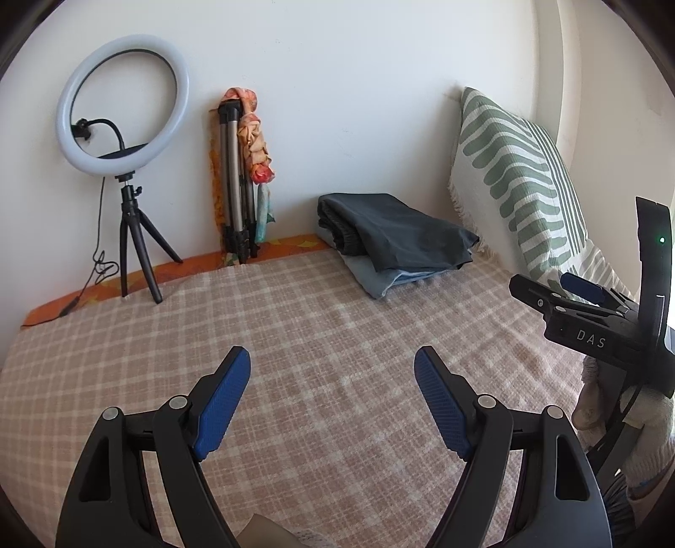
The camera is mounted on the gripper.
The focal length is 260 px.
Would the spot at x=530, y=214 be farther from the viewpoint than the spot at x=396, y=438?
yes

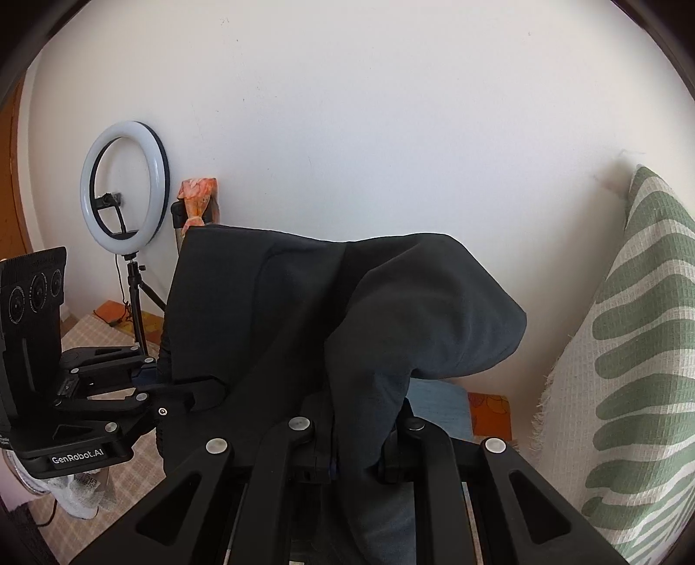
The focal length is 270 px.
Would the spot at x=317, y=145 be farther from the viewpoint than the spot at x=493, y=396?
no

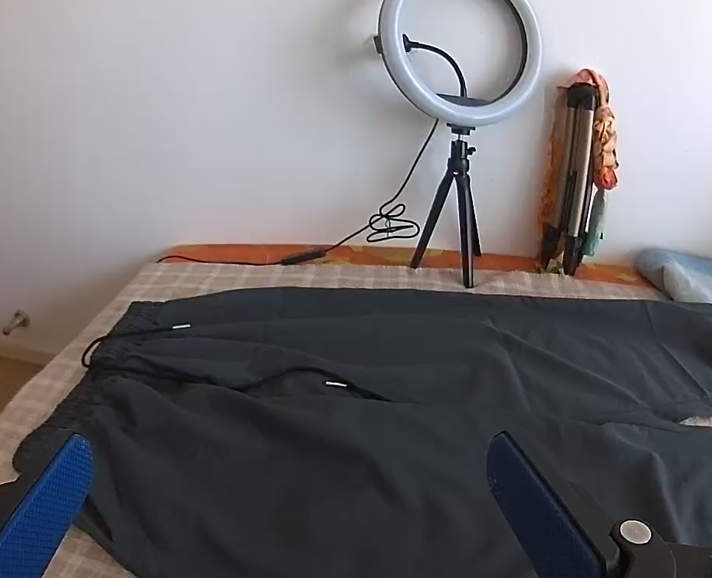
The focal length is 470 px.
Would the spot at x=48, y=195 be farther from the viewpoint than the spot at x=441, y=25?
yes

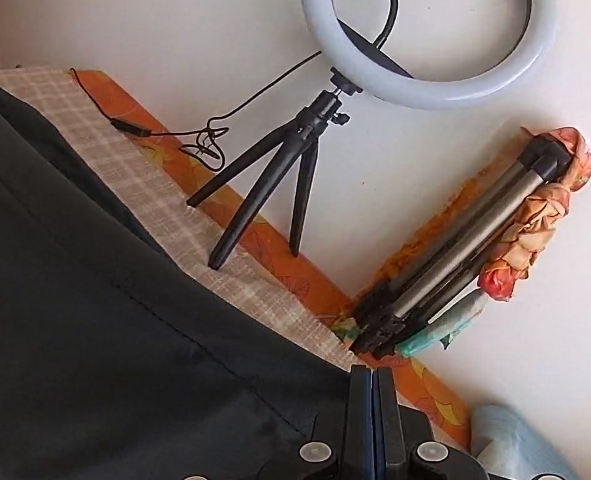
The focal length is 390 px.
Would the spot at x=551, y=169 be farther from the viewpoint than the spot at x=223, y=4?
no

